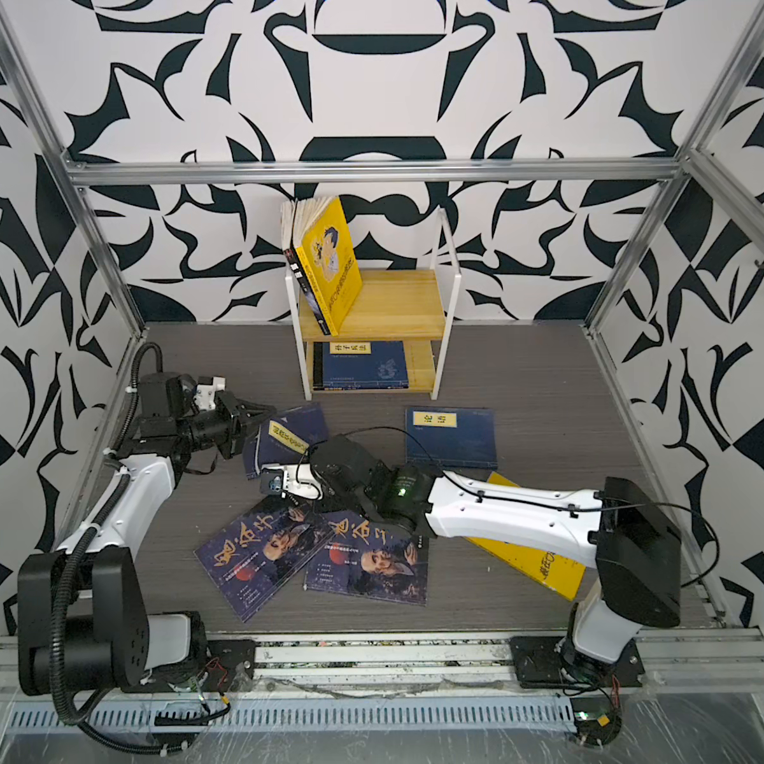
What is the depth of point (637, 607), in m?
0.464
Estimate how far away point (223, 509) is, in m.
0.924
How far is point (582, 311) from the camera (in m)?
1.271
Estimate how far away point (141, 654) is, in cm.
46.4
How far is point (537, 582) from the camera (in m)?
0.837
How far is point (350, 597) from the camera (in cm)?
81.9
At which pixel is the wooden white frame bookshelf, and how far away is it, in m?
(395, 334), 0.942 m
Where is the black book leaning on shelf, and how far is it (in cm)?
(292, 254), 78.4 cm
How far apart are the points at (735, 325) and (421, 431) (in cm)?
59.1
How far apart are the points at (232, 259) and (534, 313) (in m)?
0.792
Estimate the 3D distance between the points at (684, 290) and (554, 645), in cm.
72.5
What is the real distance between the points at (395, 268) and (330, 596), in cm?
74.4
